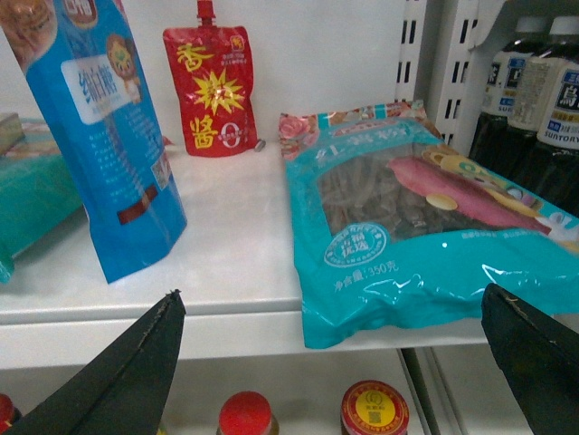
The camera is separated from the white shelf near <226, 333> by 0.24 metres.
The spot at <305, 161> lies at roughly 0.40 metres from the camera.
The camera sees the spot at <14, 336> at a depth of 0.23 metres.
In camera coordinates, the red pouch near <209, 90> has a depth of 0.44 metres.
The distance between the lens and the spot at <24, 260> is 0.28 metres.
The estimated depth of the blue bag near <99, 137> from the camera is 0.21 metres.
The spot at <211, 331> is at a depth of 0.24 metres.
The distance from the camera to the spot at <30, 210> is 0.26 metres.
